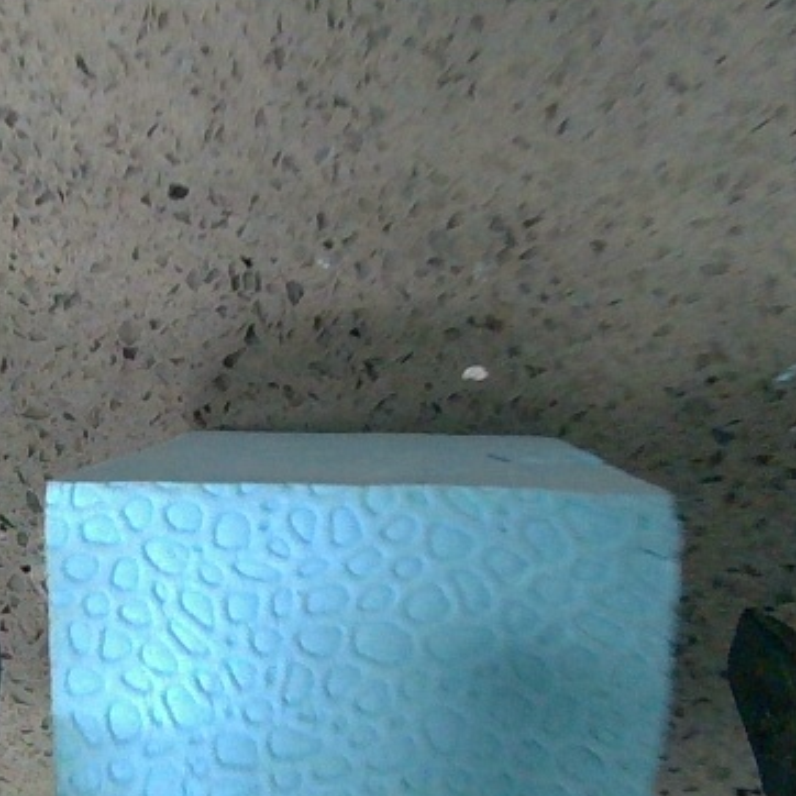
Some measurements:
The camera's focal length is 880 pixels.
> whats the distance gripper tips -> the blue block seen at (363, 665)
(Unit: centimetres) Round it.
Around 3 cm, I'd say.
